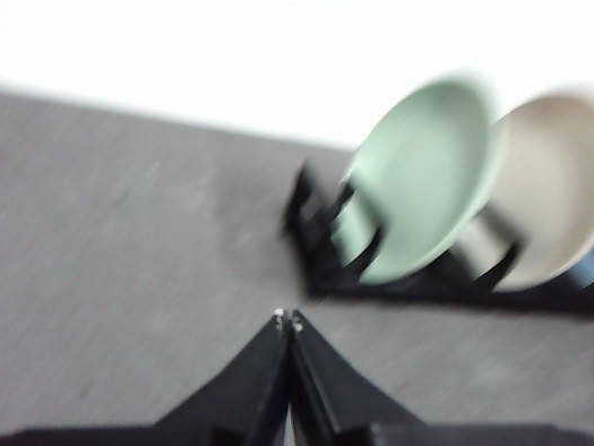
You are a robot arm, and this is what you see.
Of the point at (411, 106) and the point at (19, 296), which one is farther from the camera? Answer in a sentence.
My answer is the point at (411, 106).

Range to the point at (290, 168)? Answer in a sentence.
Its depth is about 71.1 cm.

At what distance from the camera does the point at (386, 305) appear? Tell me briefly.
Roughly 47.5 cm.

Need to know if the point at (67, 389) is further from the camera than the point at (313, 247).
no

